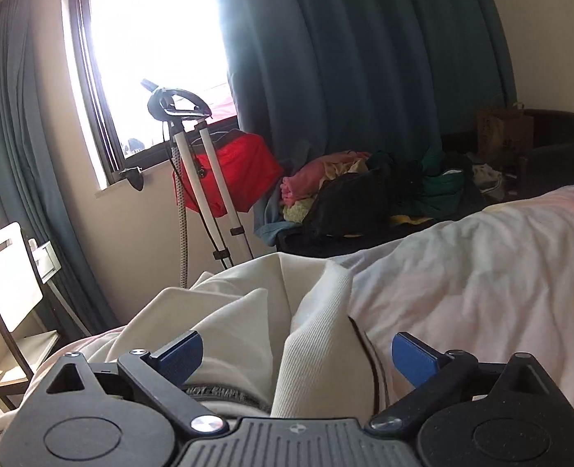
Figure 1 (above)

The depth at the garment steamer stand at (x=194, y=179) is 86.5 centimeters.
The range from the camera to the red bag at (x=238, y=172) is 107.7 centimeters.
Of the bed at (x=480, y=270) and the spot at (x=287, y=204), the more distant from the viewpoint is the spot at (x=287, y=204).
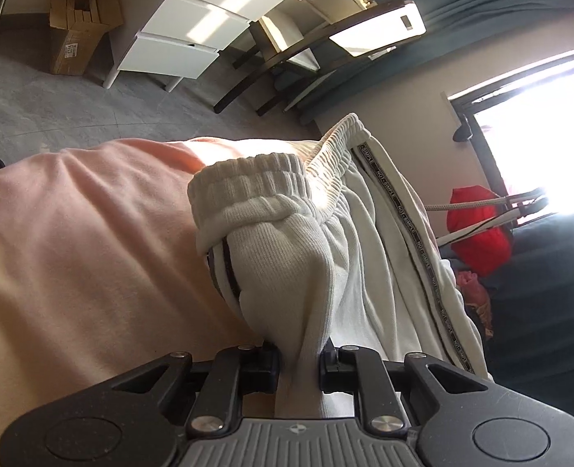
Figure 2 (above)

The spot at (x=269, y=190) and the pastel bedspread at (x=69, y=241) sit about 10.4 centimeters from each other.
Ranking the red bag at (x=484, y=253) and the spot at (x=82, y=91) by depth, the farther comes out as the red bag at (x=484, y=253).
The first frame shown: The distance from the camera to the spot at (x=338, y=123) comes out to 133.5 centimeters.
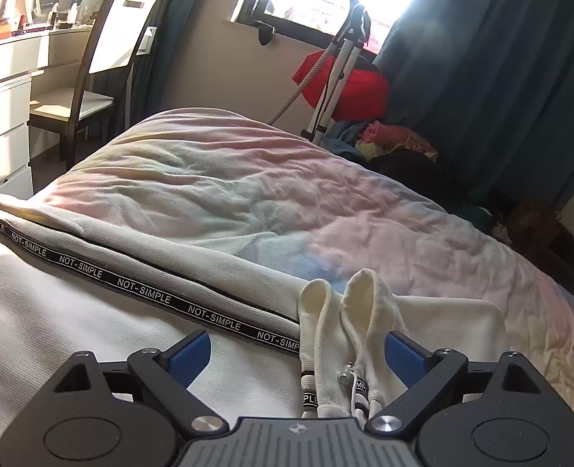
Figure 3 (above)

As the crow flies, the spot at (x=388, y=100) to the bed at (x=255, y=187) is 126.1 centimeters.
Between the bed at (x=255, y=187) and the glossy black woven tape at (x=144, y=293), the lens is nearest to the glossy black woven tape.
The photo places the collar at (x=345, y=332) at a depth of 22.7 centimeters.
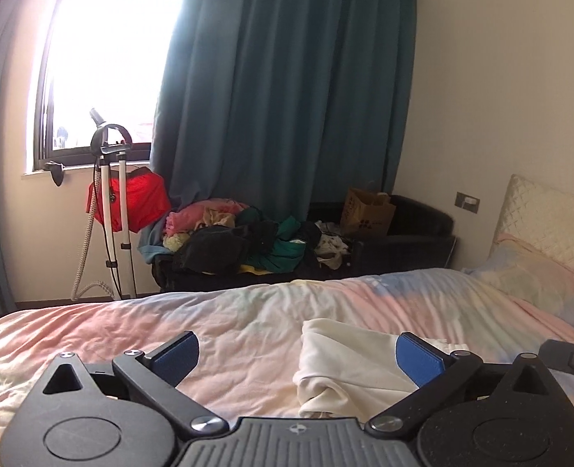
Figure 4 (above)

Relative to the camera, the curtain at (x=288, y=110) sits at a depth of 168.1 centimeters.
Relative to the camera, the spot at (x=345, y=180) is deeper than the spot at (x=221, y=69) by 52.2 centimeters.
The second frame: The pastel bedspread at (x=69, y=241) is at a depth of 12.5 centimeters.
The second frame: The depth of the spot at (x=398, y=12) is 83.3 centimeters.
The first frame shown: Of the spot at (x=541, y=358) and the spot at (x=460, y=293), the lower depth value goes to the spot at (x=541, y=358).
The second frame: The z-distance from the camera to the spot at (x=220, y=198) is 13.8 centimeters.
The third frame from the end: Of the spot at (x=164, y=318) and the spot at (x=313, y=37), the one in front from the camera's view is the spot at (x=164, y=318).
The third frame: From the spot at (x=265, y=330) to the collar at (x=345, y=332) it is 6.3 centimeters.
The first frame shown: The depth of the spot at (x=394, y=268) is 38.4 centimeters.
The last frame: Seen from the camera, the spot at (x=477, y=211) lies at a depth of 146.7 centimeters.
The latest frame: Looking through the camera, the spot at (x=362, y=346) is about 58.8 centimeters away.
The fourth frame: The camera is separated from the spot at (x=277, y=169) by 178.8 centimeters.
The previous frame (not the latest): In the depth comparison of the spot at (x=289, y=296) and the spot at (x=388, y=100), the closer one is the spot at (x=289, y=296).
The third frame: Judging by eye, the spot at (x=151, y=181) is 36.0 centimeters from the camera.
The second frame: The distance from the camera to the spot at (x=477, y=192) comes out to 115.8 centimeters.
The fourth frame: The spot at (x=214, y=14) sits 133.3 centimeters from the camera.
